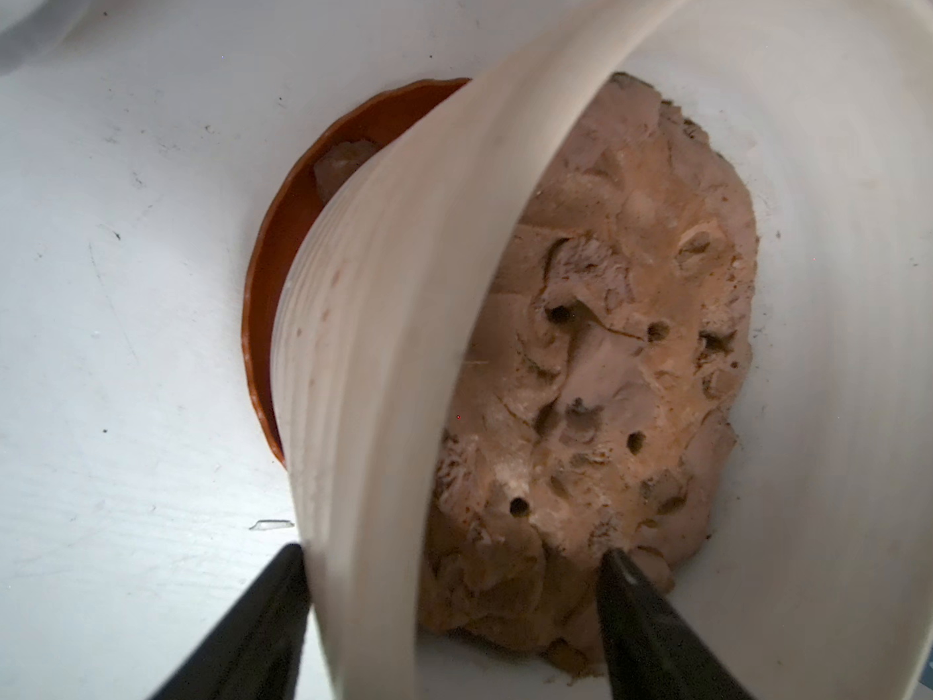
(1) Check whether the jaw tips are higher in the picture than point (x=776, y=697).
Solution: Yes.
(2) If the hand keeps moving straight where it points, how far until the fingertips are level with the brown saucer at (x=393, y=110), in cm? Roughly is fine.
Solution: Around 16cm forward.
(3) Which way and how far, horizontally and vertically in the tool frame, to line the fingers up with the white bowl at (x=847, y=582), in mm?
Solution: The alignment correction needed for the white bowl at (x=847, y=582) in the end effector's frame is 125mm right and 48mm down.
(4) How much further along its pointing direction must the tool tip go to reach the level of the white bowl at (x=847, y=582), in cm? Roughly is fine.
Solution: The white bowl at (x=847, y=582) is 3cm ahead.
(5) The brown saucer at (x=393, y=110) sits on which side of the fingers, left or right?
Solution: For the brown saucer at (x=393, y=110), it's left.
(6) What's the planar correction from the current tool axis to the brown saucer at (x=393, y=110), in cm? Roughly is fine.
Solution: It's 3cm left and 7cm up in the gripper's frame.
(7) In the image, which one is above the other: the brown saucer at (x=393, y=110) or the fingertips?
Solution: In the image, the brown saucer at (x=393, y=110) is above the fingertips.
